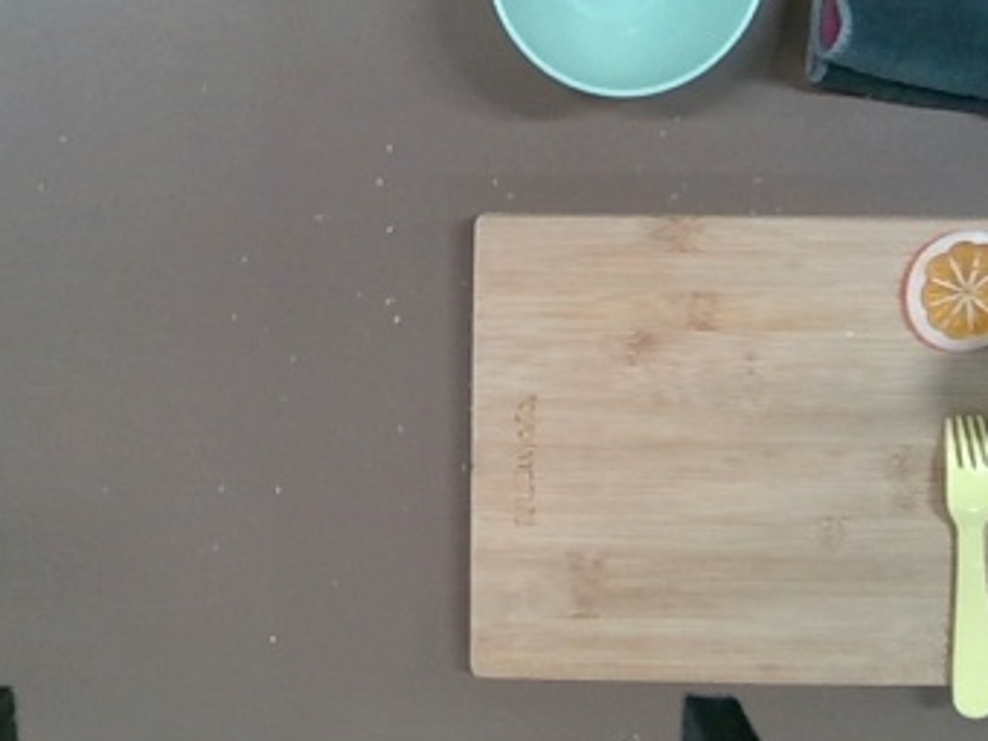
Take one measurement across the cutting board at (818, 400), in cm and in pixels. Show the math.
Actual size: about 23.7 cm
Opposite edges: (815, 682), (821, 218)
Size in pixels = sqrt((821 - 815)^2 + (682 - 218)^2) = 464 px
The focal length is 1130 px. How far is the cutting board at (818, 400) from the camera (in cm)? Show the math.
Depth = focal length * actual size / size in pixels = 1130 * 23.7 / 464 = 57.7 cm
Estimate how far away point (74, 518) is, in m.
0.59
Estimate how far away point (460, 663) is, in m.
0.59
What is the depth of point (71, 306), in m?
0.57
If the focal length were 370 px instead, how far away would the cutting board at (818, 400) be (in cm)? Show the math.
Depth = focal length * actual size / size in pixels = 370 * 23.7 / 464 = 18.9 cm
